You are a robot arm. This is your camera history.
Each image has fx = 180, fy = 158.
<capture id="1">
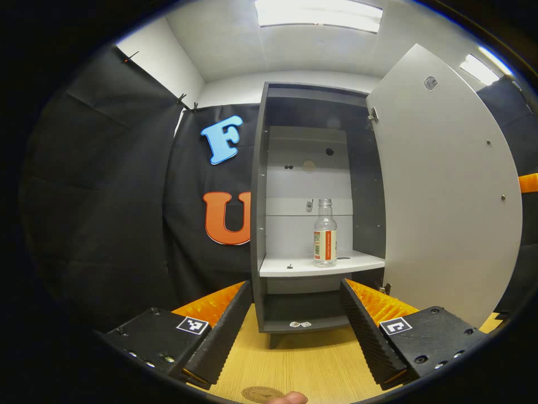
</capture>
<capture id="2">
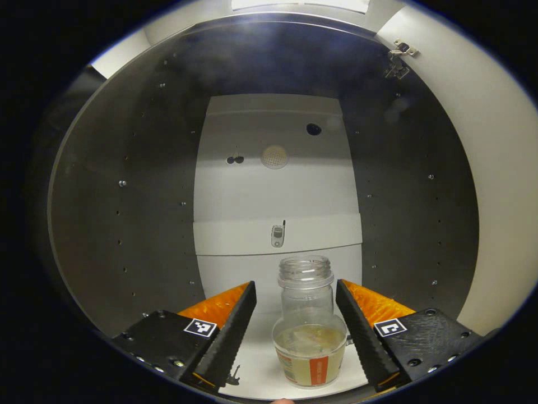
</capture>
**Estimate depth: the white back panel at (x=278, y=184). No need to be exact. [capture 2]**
34 centimeters

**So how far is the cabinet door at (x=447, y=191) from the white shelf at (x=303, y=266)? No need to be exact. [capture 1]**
38 centimeters

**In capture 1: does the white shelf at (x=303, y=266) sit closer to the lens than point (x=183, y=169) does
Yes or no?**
yes

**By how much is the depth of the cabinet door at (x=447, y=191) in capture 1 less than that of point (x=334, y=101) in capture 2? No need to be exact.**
19 centimeters

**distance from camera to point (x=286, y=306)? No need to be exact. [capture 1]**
50 centimeters

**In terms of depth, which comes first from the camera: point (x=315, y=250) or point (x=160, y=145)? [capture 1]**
point (x=315, y=250)

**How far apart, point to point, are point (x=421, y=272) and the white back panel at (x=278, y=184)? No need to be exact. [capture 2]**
29 centimeters

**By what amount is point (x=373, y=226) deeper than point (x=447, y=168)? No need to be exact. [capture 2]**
17 centimeters

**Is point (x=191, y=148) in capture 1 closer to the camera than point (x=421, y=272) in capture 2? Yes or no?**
no

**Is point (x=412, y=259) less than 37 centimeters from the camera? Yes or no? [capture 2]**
yes

